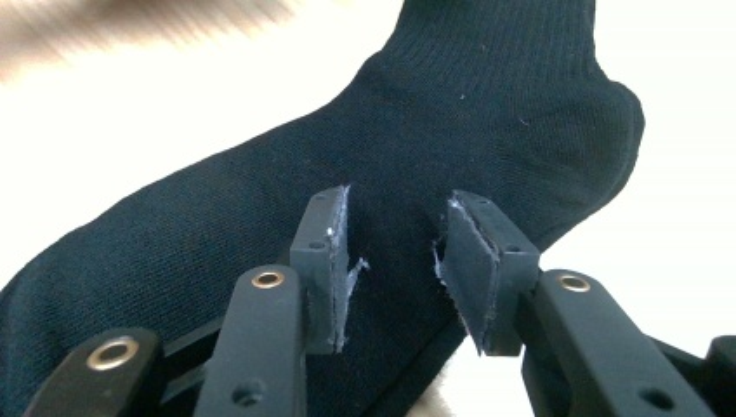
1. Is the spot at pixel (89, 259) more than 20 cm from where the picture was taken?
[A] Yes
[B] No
[B]
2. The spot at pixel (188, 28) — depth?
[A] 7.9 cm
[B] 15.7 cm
[B]
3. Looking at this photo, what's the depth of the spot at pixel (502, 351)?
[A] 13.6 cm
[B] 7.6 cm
[B]
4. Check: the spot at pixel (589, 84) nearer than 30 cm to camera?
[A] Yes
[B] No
[A]
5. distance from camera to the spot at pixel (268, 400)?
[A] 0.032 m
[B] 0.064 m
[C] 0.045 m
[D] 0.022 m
[C]
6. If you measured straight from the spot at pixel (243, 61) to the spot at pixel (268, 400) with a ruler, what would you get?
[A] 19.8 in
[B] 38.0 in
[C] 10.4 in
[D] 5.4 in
[D]
